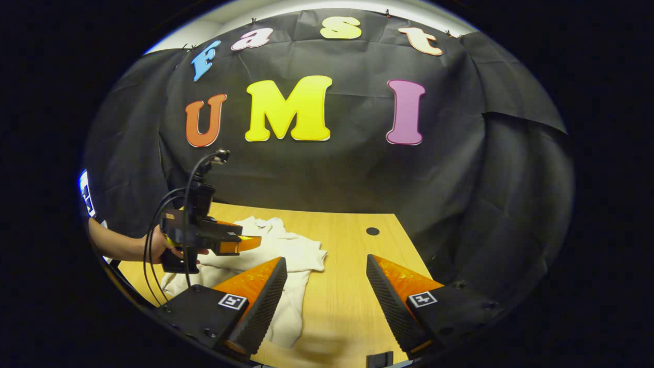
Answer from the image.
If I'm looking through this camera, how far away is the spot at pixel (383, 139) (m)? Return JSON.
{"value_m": 0.601}
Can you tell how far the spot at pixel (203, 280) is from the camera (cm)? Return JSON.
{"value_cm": 28.0}
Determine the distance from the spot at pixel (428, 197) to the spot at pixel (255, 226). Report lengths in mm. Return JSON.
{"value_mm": 765}
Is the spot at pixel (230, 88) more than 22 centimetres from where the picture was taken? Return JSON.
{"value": true}
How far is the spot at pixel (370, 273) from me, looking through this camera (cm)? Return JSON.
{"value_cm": 12.6}
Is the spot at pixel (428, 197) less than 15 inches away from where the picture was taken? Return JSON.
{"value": false}
